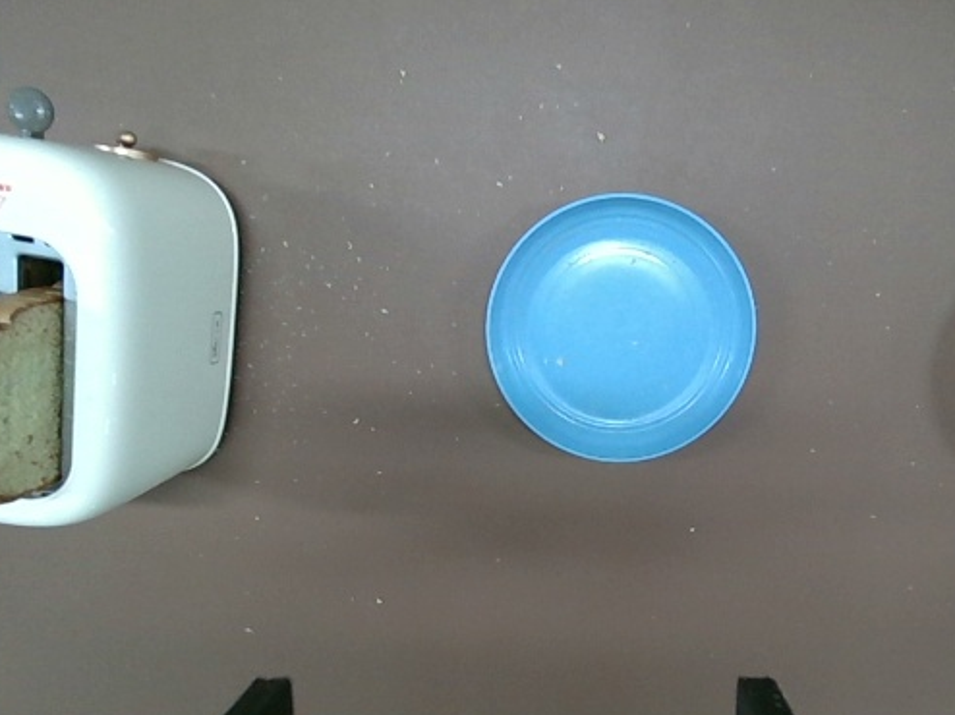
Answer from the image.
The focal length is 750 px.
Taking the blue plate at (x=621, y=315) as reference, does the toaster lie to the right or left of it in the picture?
left
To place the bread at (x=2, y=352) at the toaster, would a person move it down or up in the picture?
up
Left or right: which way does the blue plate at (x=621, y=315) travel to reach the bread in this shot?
left
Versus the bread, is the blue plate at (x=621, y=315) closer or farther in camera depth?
farther
